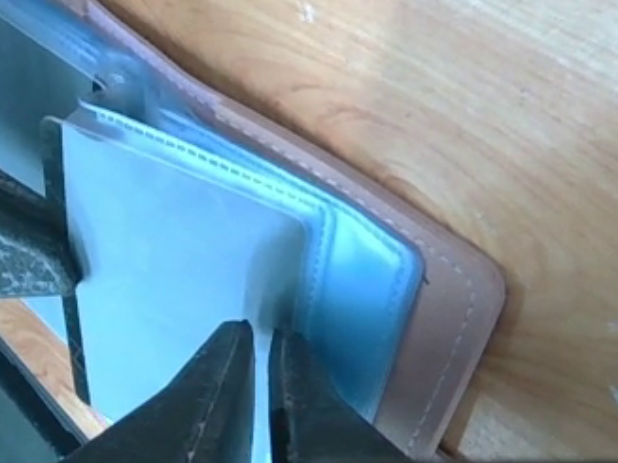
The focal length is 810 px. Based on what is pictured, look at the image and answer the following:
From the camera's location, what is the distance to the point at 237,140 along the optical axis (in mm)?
137

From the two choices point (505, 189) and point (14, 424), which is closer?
point (505, 189)

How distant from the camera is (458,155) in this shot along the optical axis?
112 millimetres

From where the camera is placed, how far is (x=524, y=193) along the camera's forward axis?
106 millimetres

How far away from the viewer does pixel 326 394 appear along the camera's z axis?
0.352 feet

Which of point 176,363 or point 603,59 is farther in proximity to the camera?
point 176,363

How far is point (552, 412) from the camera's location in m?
0.12

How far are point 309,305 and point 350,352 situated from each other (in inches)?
0.42

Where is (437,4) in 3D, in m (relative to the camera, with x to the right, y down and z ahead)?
(0.017, -0.029, 0.105)

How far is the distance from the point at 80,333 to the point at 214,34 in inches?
3.07

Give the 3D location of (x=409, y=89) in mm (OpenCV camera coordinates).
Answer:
(14, -20, 114)

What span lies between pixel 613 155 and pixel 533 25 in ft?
0.06

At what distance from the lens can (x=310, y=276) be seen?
13.6cm

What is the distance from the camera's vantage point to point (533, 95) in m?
0.10

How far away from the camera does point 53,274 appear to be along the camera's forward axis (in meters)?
0.16

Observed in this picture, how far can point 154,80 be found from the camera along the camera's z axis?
0.482 feet

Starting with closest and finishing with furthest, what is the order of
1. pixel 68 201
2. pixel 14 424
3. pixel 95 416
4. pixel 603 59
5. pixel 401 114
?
pixel 603 59, pixel 401 114, pixel 68 201, pixel 95 416, pixel 14 424

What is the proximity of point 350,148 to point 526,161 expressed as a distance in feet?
0.10

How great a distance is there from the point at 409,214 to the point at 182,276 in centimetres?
5.2

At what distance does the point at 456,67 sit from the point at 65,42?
3.44 inches

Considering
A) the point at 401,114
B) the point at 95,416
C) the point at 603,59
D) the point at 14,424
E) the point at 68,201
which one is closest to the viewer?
the point at 603,59

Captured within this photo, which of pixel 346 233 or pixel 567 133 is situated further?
pixel 346 233

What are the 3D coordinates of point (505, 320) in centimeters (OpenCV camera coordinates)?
(2.8, 1.3, 11.7)
